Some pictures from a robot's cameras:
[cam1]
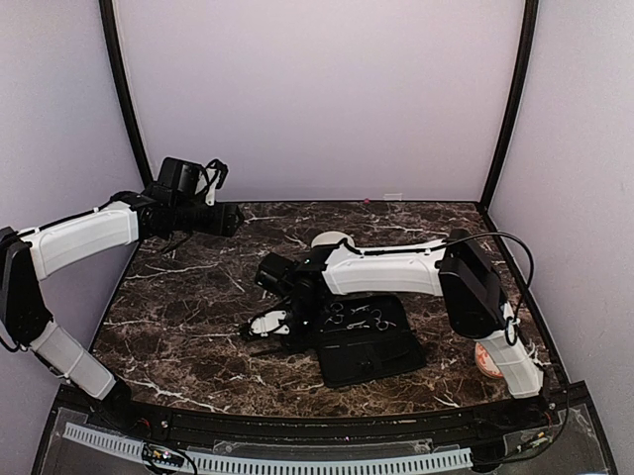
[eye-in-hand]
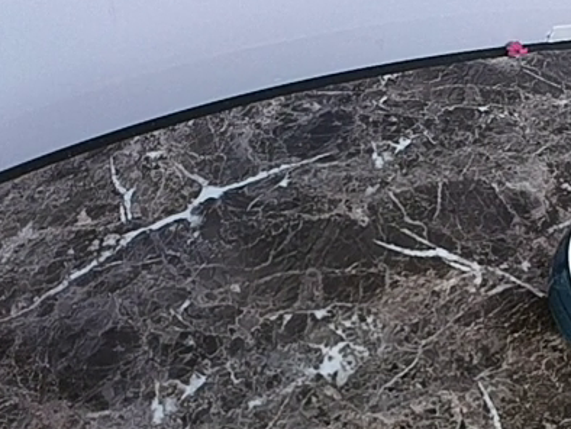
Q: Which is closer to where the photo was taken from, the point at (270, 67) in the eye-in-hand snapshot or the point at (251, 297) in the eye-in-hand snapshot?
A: the point at (251, 297) in the eye-in-hand snapshot
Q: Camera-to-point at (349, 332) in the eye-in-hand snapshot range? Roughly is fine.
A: 0.32 meters
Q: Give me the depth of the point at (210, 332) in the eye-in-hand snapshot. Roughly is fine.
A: 0.32 meters
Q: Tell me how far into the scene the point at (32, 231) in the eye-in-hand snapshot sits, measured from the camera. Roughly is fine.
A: 0.38 meters
